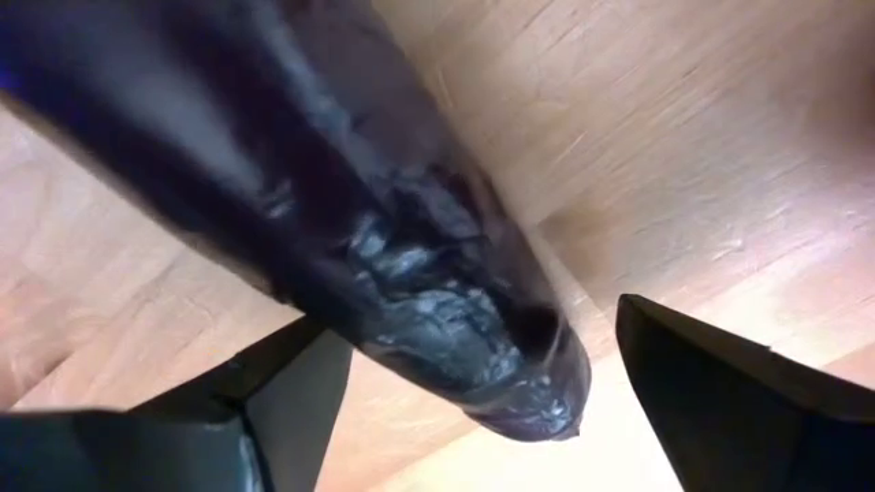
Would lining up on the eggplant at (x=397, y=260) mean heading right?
No.
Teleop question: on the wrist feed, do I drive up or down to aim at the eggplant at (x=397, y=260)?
Up.
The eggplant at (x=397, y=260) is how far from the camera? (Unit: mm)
67 mm.
